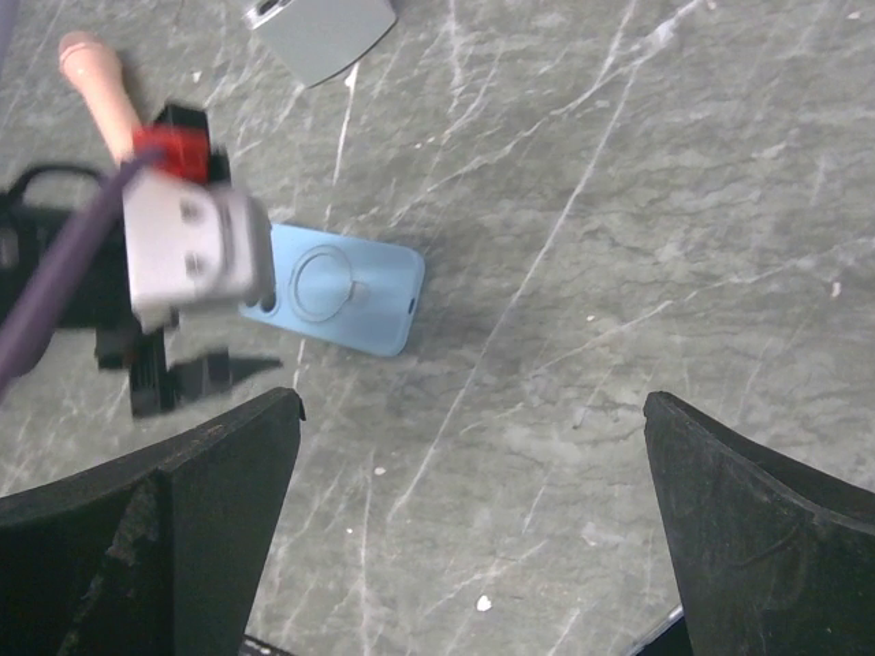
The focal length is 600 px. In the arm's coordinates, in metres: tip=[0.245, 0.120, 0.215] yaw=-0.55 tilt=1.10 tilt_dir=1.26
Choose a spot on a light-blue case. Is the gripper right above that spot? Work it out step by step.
Light-blue case: at (350, 279)
Spot straight below the gripper: (636, 420)
Offset right in the picture ≈ -0.188 m
Offset up in the picture ≈ 0.097 m
Picture right, in the arm's axes = (cos(yaw), sin(yaw)) = (cos(-0.55), sin(-0.55)) = (0.853, -0.523)
Picture up, in the arm's axes = (-sin(yaw), cos(yaw)) = (0.523, 0.853)
Move = offset right · picture right + offset up · picture up = -0.188 · (0.853, -0.523) + 0.097 · (0.523, 0.853) = (-0.110, 0.181) m
New position = tip + move = (0.245, 0.120) + (-0.110, 0.181) = (0.135, 0.301) m
Length of the move = √((-0.110)² + 0.181²) = 0.212 m
Lined up (within 0.02 m)? 0.212 ≥ 0.02, so no
